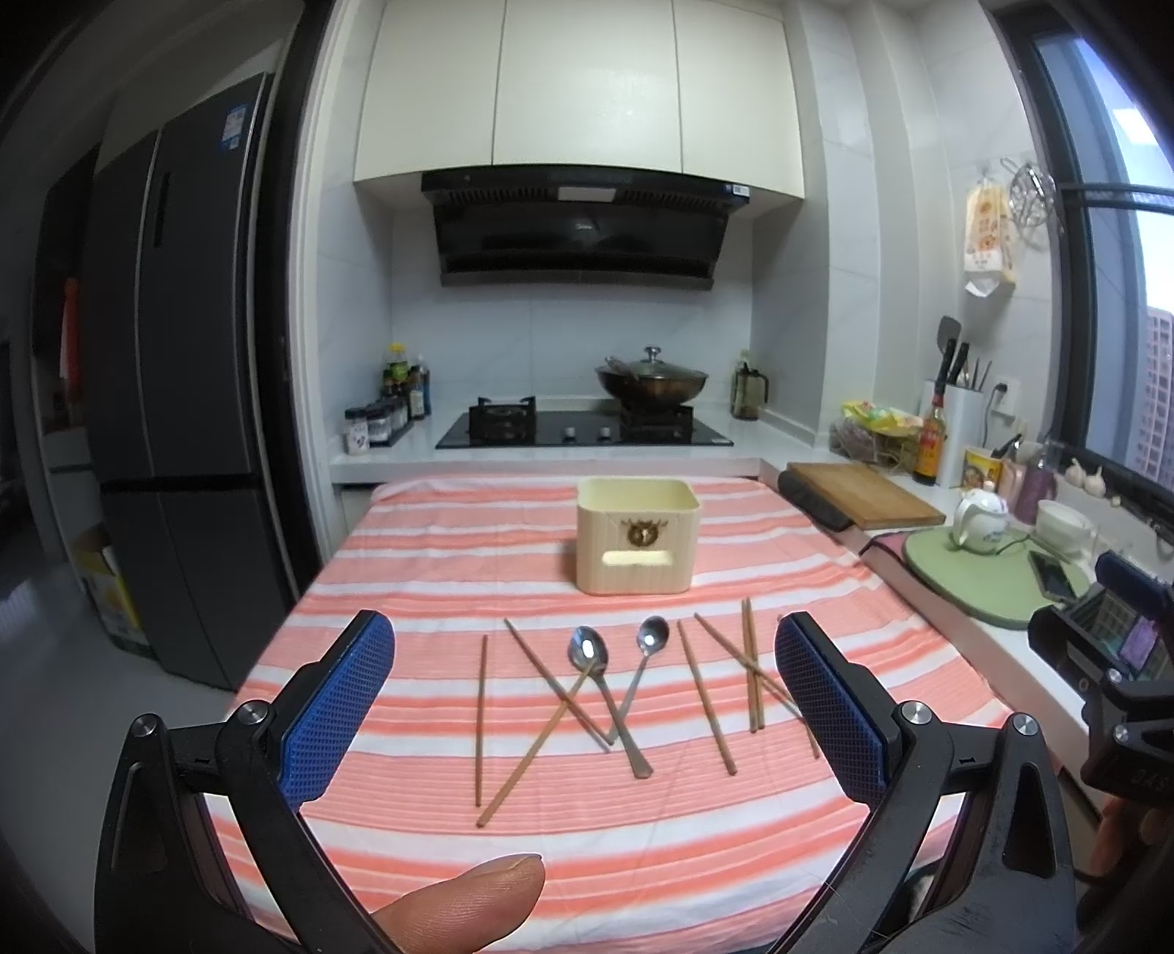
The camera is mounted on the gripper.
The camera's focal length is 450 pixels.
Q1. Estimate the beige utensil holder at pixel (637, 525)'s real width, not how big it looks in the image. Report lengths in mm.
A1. 157 millimeters

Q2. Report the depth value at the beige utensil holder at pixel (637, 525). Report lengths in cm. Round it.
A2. 57 centimeters

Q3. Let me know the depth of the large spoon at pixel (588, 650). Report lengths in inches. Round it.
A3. 19 inches

